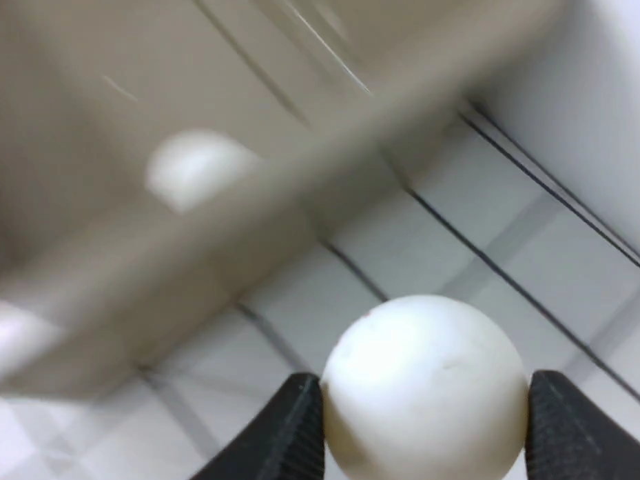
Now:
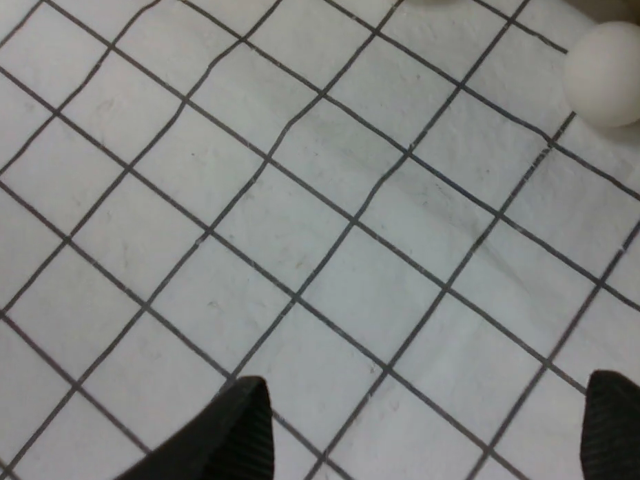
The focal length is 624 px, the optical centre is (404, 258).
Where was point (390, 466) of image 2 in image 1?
out of view
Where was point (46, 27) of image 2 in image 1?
out of view
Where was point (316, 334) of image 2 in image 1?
out of view
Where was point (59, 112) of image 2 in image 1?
out of view
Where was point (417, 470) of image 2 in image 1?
out of view
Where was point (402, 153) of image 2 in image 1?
out of view
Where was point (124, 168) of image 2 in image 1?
out of view
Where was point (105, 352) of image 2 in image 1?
out of view
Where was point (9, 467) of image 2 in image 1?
out of view
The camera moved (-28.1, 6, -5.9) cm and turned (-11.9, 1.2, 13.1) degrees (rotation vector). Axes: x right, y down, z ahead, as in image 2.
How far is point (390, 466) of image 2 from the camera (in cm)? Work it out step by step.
In image 1: out of view, so can't triangulate
Depth by eye ~ 23.5 cm
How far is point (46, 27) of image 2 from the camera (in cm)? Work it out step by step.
In image 1: out of view, so can't triangulate
Depth by eye ~ 30.8 cm
